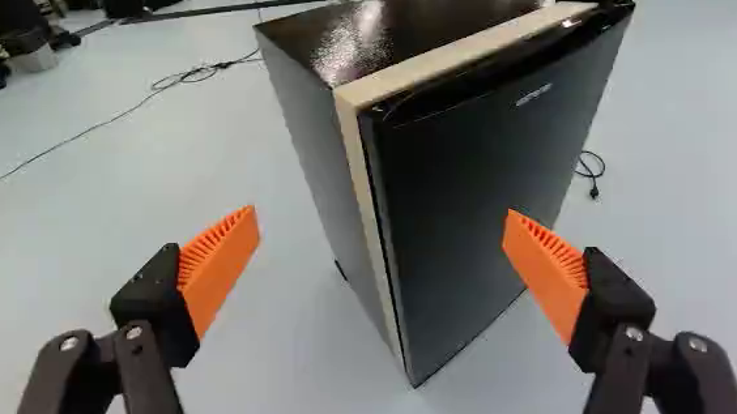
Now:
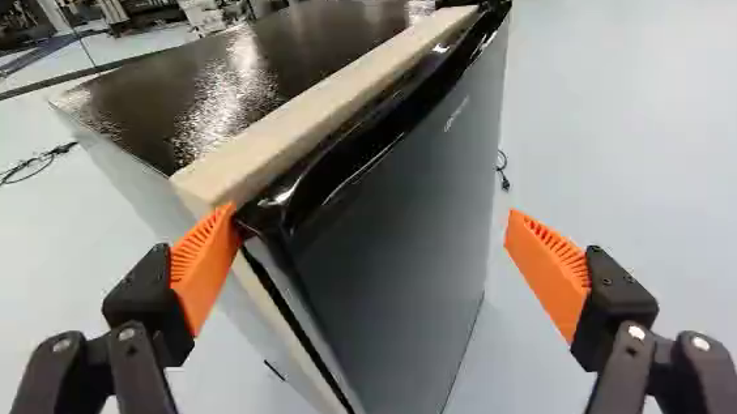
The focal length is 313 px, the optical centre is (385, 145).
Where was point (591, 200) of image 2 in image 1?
[688, 236]
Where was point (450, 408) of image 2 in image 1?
[469, 351]
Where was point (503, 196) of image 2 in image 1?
[586, 202]
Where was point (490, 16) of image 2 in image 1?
[600, 17]
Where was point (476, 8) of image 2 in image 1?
[591, 6]
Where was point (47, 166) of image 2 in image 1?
[212, 76]
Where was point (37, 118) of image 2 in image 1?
[208, 36]
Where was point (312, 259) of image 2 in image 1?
[402, 159]
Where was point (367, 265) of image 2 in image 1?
[433, 184]
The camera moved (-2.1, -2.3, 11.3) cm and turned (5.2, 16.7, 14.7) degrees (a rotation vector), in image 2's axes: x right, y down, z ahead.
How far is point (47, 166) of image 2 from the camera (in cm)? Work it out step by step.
Match in image 1: (212, 76)
Lens distortion: too large to triangulate
Depth by eye ≈ 185.9 cm
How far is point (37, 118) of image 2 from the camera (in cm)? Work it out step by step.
Match in image 1: (208, 36)
Lens distortion: too large to triangulate
Depth by eye ≈ 258.0 cm
